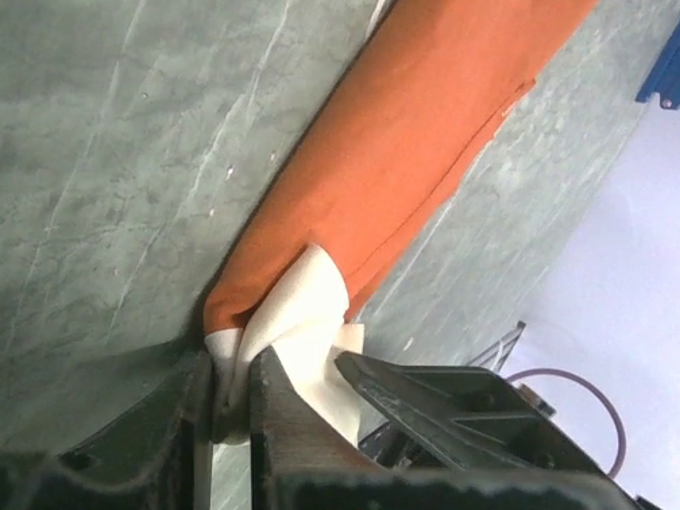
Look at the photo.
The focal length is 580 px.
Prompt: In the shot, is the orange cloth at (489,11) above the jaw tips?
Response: Yes.

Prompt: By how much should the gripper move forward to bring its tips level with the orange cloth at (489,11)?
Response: Around 7.1 centimetres.

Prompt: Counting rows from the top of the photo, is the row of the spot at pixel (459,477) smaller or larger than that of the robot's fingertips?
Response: Larger.

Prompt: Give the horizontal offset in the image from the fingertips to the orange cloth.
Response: 6.6 centimetres right.

